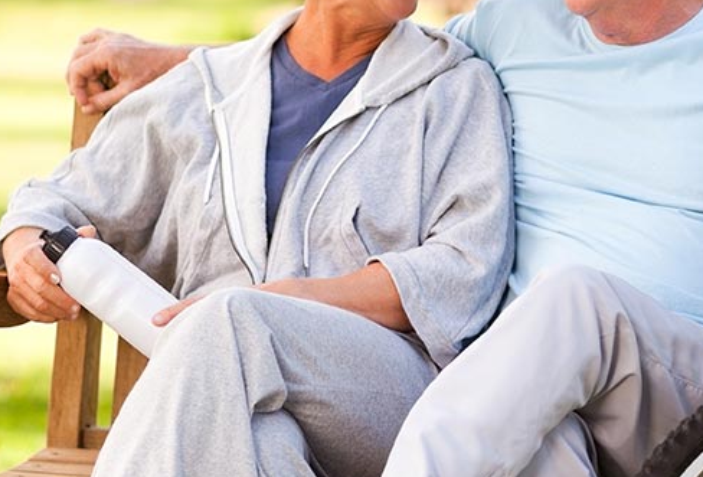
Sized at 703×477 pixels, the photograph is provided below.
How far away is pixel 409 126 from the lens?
24.9ft

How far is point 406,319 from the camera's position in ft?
23.8

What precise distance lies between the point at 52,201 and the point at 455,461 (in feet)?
5.27

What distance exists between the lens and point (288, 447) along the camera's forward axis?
662 cm

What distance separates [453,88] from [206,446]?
4.55 ft

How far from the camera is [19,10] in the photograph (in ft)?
152

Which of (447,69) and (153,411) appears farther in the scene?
(447,69)

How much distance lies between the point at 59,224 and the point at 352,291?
0.62m

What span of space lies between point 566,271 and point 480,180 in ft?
2.67

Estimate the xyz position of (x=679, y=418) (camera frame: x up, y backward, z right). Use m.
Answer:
(-0.28, -6.82, 0.52)

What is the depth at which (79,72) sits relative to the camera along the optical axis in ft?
26.6

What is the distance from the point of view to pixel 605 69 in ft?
25.3

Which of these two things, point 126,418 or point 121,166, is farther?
point 121,166

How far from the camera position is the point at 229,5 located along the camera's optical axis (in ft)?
152

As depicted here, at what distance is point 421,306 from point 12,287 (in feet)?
2.40

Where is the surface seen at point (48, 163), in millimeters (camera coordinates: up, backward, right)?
(441, -25433, -1782)

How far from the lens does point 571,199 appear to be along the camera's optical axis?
298 inches

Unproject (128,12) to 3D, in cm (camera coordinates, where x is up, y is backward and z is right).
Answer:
(239, -4556, -235)

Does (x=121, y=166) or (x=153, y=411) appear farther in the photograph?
(x=121, y=166)

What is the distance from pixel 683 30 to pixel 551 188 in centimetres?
39

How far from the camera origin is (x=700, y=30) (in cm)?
765
